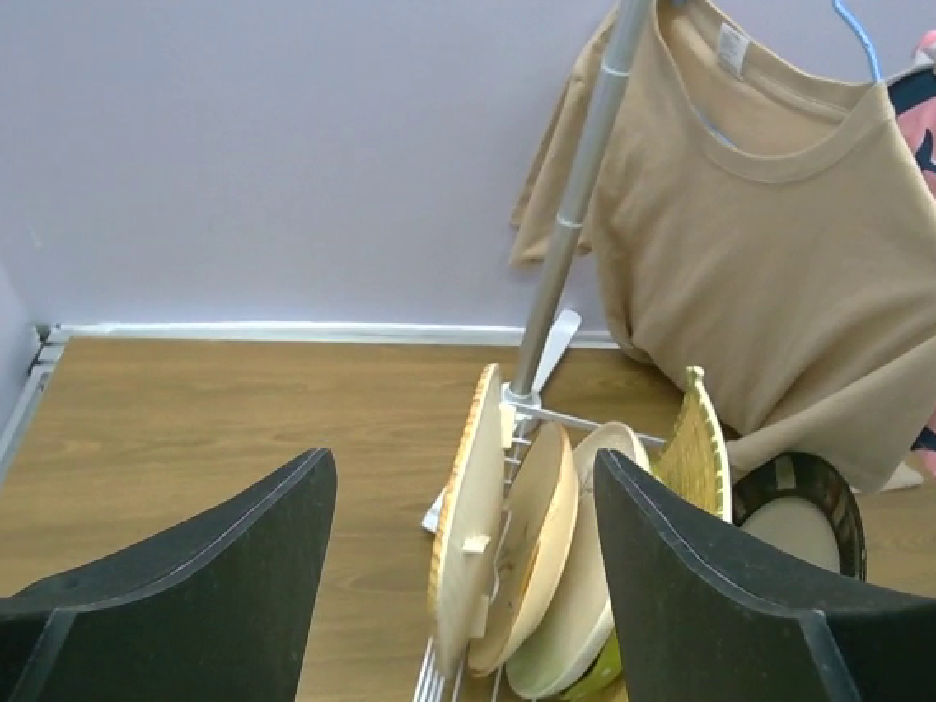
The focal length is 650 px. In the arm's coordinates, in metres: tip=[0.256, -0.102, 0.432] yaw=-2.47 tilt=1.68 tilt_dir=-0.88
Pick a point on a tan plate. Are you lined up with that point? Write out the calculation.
Tan plate: at (557, 655)
Going straight down, the gripper lands: below the image
Gap right in the image ≈ 0.098 m
Gap up in the image ≈ 0.083 m
Image right, in the arm's axes = (cos(yaw), sin(yaw)) = (cos(-2.47), sin(-2.47)) = (-0.783, -0.622)
Image up, in the arm's axes = (-sin(yaw), cos(yaw)) = (0.622, -0.783)
Move = gap right × image right + gap up × image up = 0.098 × (-0.783, -0.622) + 0.083 × (0.622, -0.783) = (-0.025, -0.126) m
Target = tip + move = (0.256, -0.102) + (-0.025, -0.126) = (0.231, -0.228) m
Distance to move = √((-0.025)² + (-0.126)²) = 0.128 m
Lined up (within 0.02 m)? 0.128 ≥ 0.02, so no
